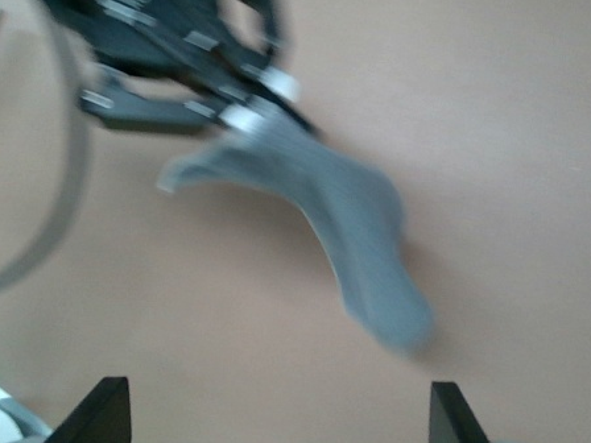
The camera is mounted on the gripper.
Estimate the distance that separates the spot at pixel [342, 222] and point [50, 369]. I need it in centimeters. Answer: Around 57.2 cm.
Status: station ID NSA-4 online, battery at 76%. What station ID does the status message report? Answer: The station ID reported is NSA-4.
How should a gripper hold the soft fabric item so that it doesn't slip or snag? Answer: Pinch it gently but securely
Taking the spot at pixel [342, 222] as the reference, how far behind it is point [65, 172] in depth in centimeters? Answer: About 38.5 cm further away.
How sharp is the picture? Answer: The picture is blurry, with soft edges on the gripper and the item it is near.
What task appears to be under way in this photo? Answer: A gripper seems to be picking up or moving a sock.
